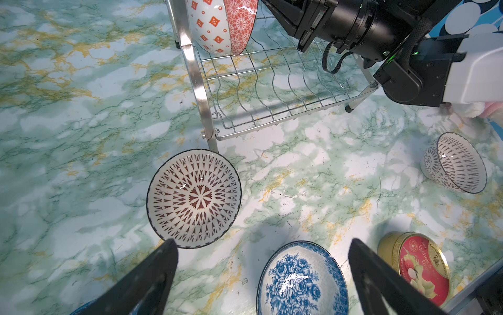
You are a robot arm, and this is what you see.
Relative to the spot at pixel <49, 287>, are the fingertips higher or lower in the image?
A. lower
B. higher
B. higher
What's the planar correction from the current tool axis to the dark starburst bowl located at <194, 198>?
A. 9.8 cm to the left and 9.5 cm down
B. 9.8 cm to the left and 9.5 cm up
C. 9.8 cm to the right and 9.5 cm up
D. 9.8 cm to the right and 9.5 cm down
A. 9.8 cm to the left and 9.5 cm down
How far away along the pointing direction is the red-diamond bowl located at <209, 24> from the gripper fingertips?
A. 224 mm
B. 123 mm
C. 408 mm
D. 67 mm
A. 224 mm
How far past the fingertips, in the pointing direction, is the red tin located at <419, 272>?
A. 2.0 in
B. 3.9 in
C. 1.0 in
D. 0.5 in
B. 3.9 in
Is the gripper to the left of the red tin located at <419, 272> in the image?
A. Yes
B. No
A. Yes
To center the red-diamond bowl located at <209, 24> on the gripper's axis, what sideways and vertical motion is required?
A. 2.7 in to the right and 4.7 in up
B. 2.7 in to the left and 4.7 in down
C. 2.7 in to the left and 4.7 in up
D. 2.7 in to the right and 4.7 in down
C. 2.7 in to the left and 4.7 in up
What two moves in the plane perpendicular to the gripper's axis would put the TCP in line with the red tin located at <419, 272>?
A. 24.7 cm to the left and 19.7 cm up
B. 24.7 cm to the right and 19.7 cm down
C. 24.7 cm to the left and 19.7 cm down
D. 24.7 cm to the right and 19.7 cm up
B. 24.7 cm to the right and 19.7 cm down
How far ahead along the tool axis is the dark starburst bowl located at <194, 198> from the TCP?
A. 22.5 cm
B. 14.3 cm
B. 14.3 cm
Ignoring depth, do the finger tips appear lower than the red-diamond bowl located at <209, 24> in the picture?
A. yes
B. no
A. yes
